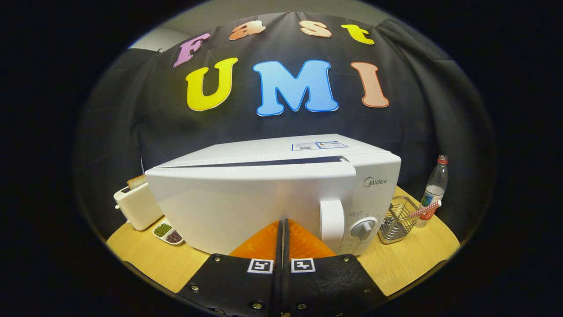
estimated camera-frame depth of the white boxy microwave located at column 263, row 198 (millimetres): 134
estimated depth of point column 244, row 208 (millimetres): 142
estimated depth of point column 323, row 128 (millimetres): 544
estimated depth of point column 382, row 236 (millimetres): 229
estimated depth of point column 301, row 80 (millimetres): 496
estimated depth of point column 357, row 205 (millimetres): 143
